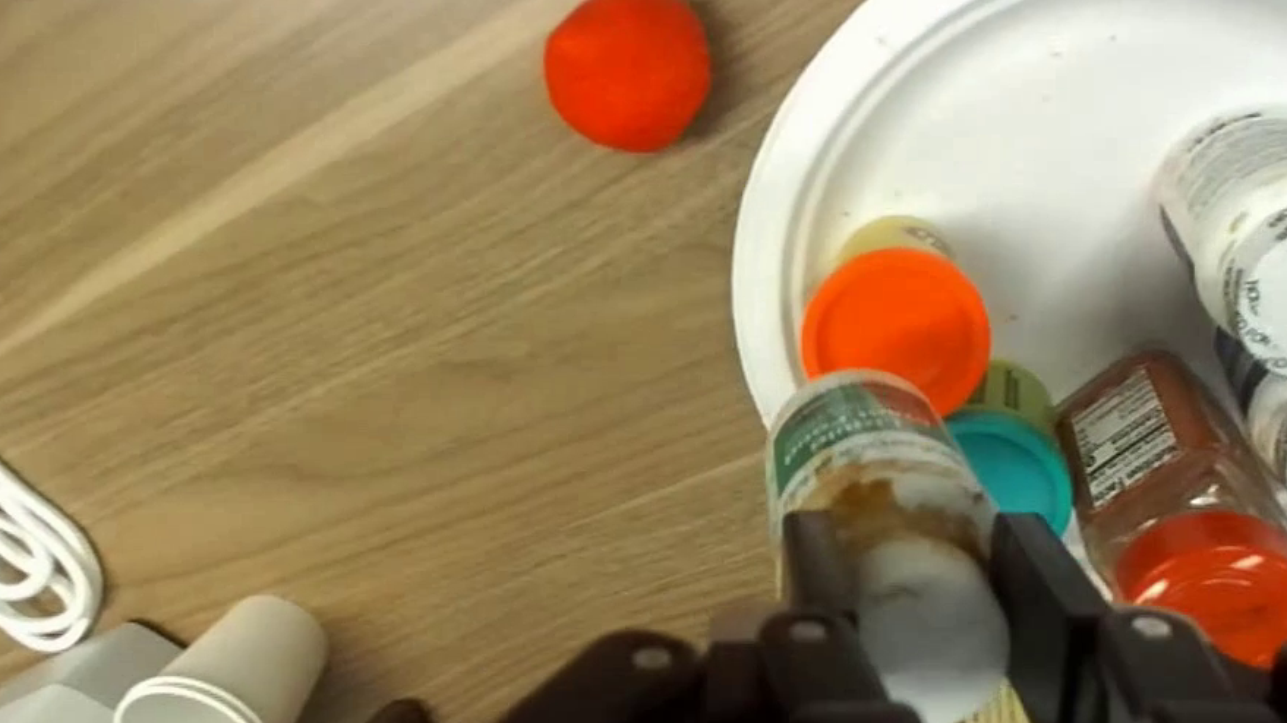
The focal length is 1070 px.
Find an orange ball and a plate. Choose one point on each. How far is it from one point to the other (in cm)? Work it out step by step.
Orange ball: at (624, 51), depth ≈ 27.5 cm
Plate: at (1106, 22), depth ≈ 28.8 cm
Difference across the image ≈ 12.9 cm
Depth difference = 28.8 - 27.5 = 1.3 cm
Distance = sqrt(difference across the image^2 + depth difference^2) = sqrt(12.9^2 + 1.3^2) = 13.0 cm
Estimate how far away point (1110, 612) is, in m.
0.13
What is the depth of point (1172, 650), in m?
0.12
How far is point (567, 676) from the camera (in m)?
0.12
